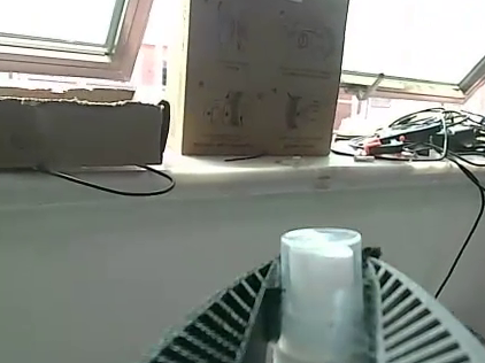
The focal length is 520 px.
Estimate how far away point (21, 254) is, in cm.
41.6
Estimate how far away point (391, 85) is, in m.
1.243
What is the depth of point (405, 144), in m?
0.656
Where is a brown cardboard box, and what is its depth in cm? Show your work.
Pixel: (254, 64)
Opposite edges: (170, 55), (339, 77)
Apparent span = √((339 − 170)² + (77 − 55)²) = 170 px
True span ≈ 18.5 cm
Distance = focal length × true span / apparent span = 520 × 18.5 / 170 = 56.6 cm
